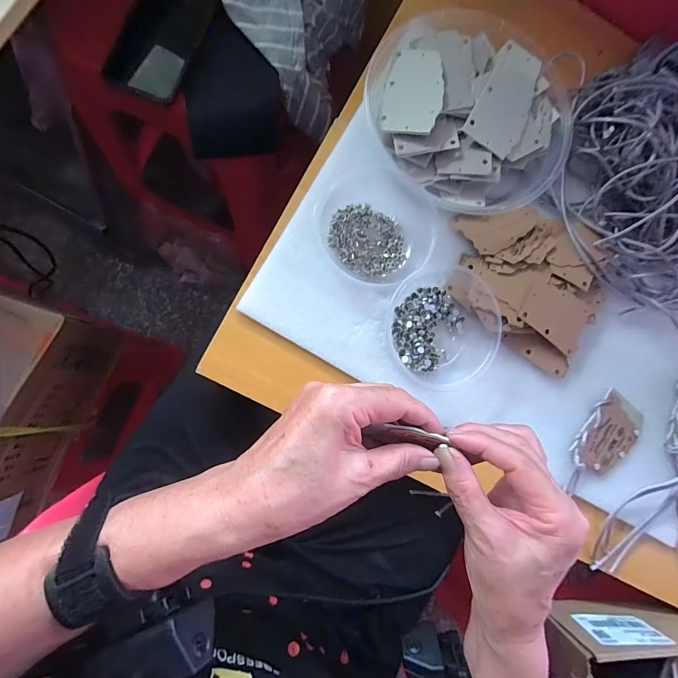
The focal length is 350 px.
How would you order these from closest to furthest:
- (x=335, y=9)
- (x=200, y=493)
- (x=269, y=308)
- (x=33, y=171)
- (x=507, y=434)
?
(x=200, y=493)
(x=507, y=434)
(x=269, y=308)
(x=335, y=9)
(x=33, y=171)

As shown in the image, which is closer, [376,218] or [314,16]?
[376,218]

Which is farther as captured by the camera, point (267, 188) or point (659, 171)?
point (267, 188)

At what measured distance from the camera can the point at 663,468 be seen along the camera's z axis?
1.210ft

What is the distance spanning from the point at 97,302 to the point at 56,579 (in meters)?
0.743

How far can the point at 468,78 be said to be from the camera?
0.336 meters

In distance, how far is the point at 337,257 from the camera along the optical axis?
13.36 inches

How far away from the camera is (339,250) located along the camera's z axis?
0.340 m

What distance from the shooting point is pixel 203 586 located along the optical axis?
306 millimetres

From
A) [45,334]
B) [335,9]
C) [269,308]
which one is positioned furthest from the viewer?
[335,9]

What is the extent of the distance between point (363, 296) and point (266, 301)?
0.096 metres

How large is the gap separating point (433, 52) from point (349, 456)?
37.7cm

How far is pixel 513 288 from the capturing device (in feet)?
1.129

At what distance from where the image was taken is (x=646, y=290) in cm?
37.7

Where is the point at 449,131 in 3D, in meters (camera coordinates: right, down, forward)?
(0.107, -0.200, 0.336)

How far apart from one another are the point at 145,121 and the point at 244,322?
29.7cm

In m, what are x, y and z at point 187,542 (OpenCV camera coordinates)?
(-0.078, 0.105, 0.177)

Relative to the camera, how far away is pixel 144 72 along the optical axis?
375mm

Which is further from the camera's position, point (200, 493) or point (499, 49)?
point (499, 49)

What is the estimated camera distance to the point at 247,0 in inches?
15.18

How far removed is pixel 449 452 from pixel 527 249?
24.2 cm

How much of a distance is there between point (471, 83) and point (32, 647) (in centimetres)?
52.1

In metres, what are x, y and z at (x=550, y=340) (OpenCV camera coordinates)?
(0.213, 0.002, 0.348)
